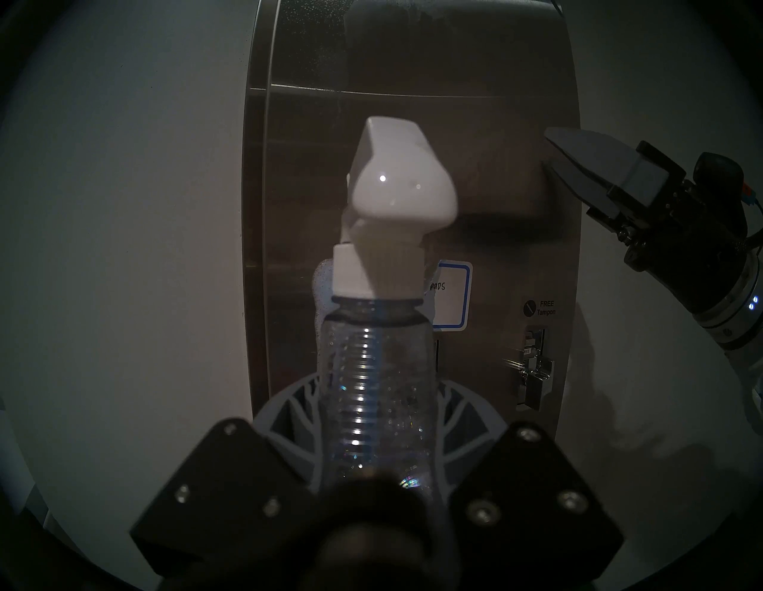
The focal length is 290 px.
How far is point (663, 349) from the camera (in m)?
0.47
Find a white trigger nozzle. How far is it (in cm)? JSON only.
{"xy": [395, 177], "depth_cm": 8.1}
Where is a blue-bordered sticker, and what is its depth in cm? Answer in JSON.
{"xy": [452, 294], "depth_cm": 23.9}
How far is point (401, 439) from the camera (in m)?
0.09
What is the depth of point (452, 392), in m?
0.10
